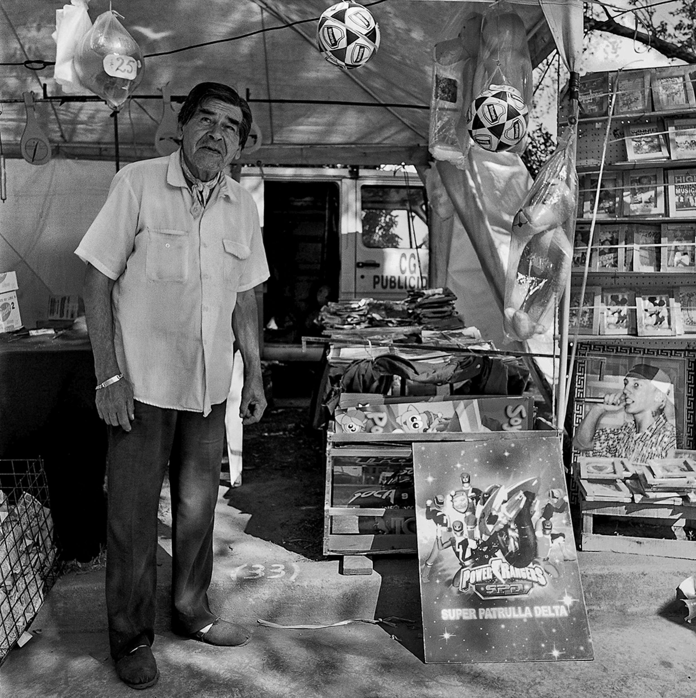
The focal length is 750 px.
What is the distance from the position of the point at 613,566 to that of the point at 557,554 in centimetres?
52

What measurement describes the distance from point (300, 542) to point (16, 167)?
13.0ft

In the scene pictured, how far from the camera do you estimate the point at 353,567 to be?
3.58 m

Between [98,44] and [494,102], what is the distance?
2100 millimetres

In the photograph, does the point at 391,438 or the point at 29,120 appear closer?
the point at 391,438

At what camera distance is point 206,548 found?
10.7ft

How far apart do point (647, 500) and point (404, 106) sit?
11.3 ft

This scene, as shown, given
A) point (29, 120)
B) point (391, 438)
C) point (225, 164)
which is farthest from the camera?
point (29, 120)

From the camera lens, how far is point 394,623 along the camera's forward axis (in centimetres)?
355

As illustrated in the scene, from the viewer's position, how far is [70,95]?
5.74 meters

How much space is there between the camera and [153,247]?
2.85m

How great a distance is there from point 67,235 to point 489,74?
3.90 metres

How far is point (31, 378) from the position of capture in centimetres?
386

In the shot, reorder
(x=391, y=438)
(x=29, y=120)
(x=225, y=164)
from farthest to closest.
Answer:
(x=29, y=120) → (x=391, y=438) → (x=225, y=164)

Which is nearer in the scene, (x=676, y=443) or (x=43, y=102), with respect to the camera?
(x=676, y=443)

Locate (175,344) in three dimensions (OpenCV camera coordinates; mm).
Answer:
(-667, -17, 2910)

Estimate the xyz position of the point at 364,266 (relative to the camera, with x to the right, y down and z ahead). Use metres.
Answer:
(0.20, -0.98, 8.95)

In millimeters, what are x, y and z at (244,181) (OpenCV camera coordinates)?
(-1189, -1919, 8656)

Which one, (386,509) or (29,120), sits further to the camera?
(29,120)

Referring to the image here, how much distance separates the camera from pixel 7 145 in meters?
6.01

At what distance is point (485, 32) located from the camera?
375 cm

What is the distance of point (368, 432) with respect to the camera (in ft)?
12.4

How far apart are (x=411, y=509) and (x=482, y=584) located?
58 cm
